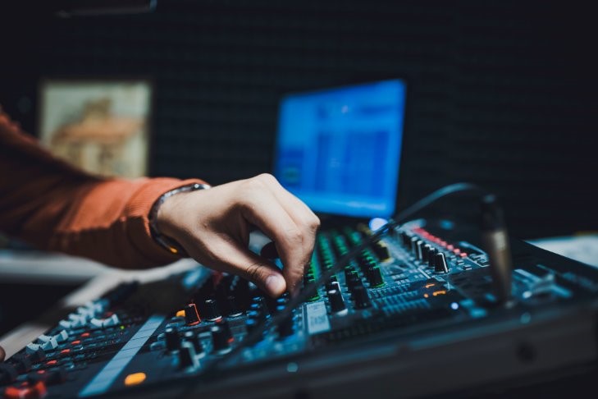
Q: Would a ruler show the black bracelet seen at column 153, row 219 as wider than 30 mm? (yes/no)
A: Yes.
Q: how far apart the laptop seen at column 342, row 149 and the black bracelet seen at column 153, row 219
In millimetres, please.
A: 349 mm.
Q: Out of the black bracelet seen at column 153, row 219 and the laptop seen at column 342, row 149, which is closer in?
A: The black bracelet.
